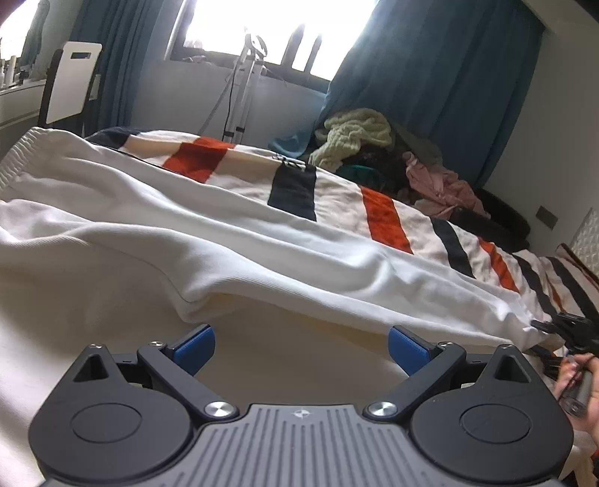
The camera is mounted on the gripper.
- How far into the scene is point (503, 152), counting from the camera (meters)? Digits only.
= 1.64
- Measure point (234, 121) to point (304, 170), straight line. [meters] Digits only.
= 1.09
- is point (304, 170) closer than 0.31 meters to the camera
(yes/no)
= No
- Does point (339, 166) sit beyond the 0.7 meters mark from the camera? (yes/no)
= Yes
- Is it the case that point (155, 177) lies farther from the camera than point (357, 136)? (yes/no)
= No
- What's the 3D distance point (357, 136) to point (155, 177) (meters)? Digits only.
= 1.19
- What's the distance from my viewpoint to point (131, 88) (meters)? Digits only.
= 1.23
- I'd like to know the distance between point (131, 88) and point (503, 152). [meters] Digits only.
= 2.67
